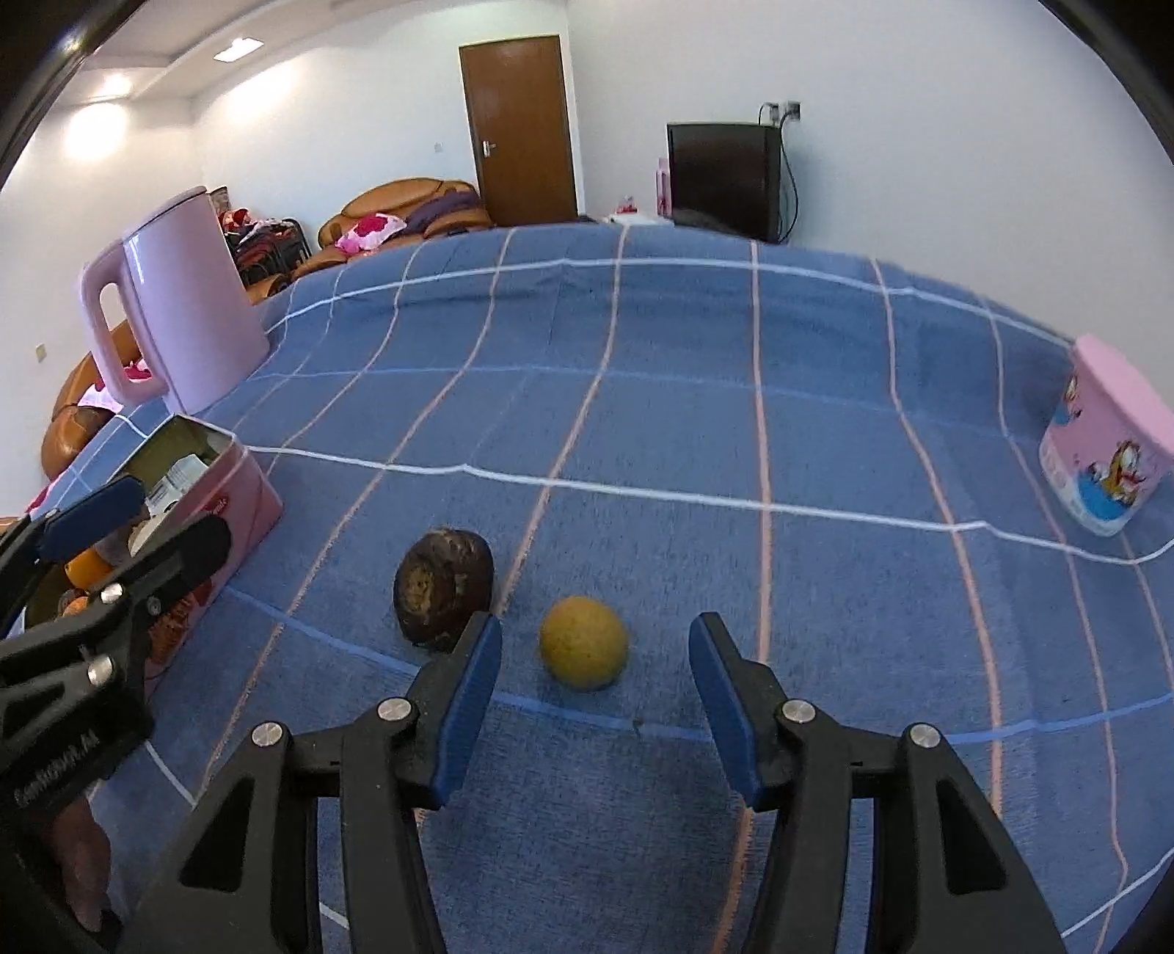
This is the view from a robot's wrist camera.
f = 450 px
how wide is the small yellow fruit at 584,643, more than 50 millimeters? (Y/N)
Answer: N
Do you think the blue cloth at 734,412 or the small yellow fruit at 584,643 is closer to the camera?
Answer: small yellow fruit
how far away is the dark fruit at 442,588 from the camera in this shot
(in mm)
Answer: 128
